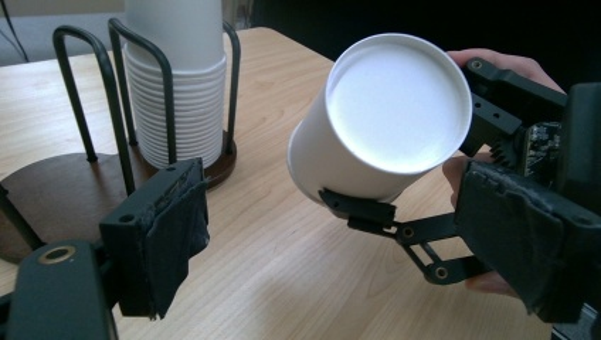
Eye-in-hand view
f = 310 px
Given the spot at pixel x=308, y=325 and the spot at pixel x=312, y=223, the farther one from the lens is the spot at pixel x=312, y=223.
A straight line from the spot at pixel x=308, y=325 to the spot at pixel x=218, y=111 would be 7.3 inches long.
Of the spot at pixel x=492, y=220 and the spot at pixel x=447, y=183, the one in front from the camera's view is the spot at pixel x=492, y=220.
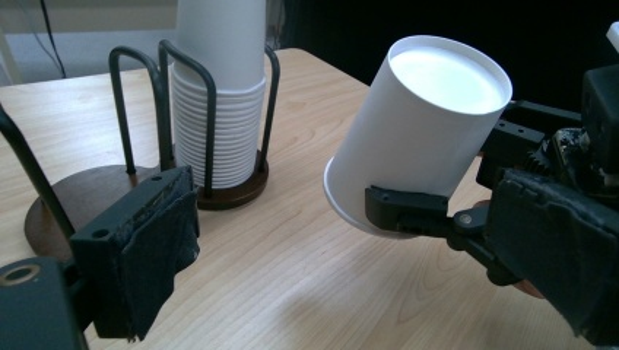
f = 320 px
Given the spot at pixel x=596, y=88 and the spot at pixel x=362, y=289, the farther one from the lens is the spot at pixel x=362, y=289.
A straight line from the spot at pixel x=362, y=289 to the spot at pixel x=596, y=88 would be 7.7 inches long.
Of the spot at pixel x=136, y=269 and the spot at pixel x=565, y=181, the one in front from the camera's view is the spot at pixel x=136, y=269.
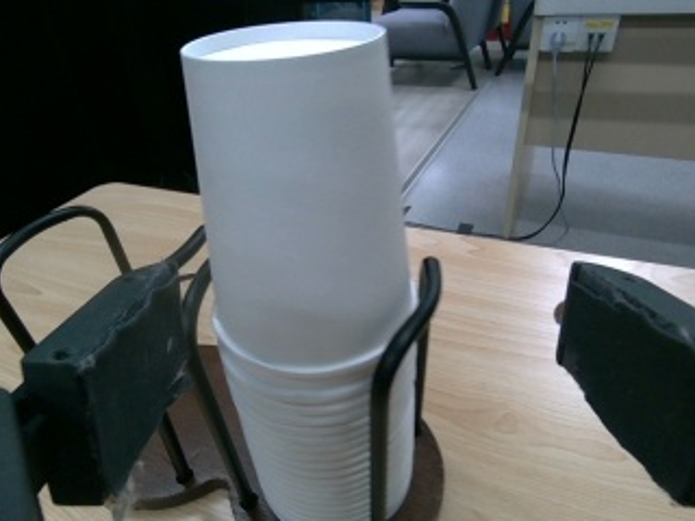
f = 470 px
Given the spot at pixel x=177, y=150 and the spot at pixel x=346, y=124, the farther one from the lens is the spot at pixel x=177, y=150.
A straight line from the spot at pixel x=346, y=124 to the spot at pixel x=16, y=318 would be 7.3 inches long.
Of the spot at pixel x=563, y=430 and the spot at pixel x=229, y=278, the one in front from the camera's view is the spot at pixel x=229, y=278.
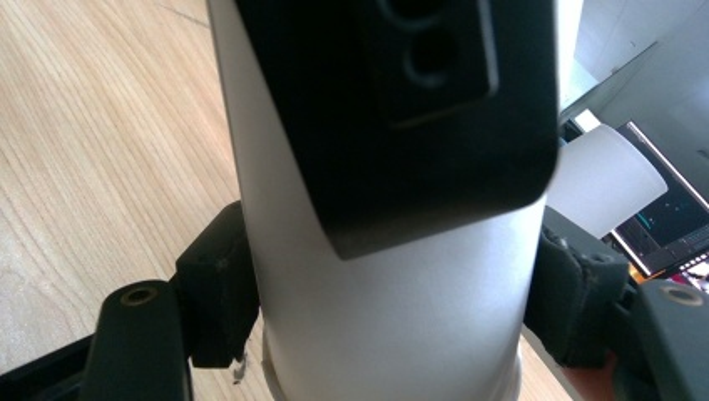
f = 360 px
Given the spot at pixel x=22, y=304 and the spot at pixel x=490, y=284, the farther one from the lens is the spot at pixel x=22, y=304.
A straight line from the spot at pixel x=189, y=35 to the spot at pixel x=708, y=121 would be 189.6 inches long.
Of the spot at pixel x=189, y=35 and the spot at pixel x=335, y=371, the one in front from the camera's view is the spot at pixel x=335, y=371.
